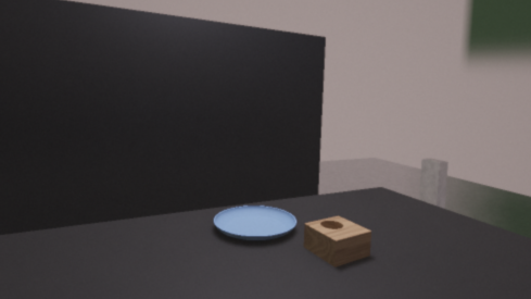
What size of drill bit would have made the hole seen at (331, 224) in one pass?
0.03m
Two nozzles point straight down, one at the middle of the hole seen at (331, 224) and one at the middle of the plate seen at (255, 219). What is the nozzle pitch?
0.13m
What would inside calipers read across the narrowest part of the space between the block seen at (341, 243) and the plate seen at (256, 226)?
0.03m
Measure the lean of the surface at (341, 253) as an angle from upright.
0°
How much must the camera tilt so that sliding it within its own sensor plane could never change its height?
81°
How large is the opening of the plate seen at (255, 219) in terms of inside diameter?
0.13m
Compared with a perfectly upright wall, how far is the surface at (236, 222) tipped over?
88°
